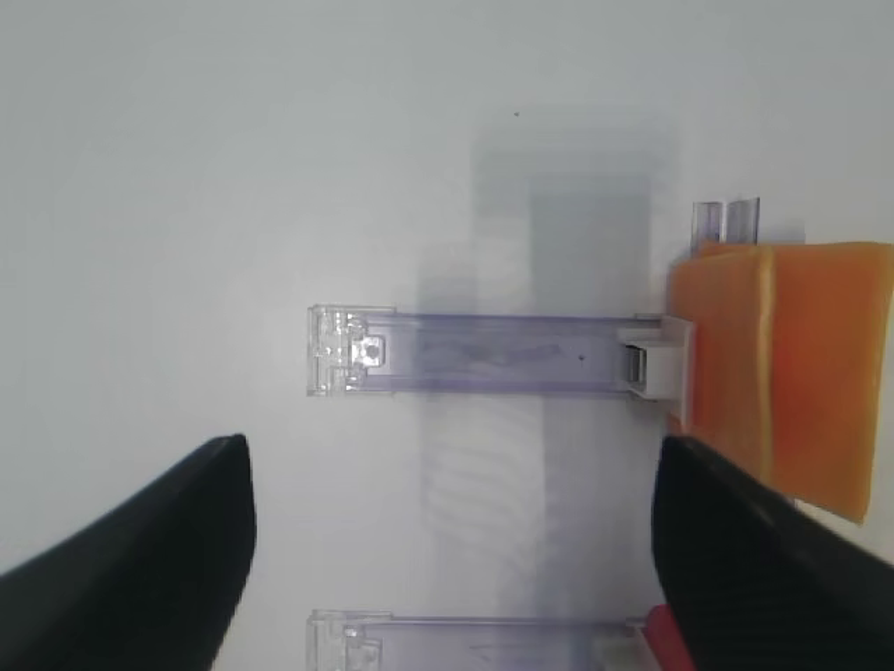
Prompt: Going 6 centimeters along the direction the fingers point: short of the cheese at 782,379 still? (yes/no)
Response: Yes.

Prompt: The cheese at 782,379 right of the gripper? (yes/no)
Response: Yes.

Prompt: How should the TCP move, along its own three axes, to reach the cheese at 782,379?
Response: 10.1 centimeters right, 2.7 centimeters down, 8.3 centimeters forward.

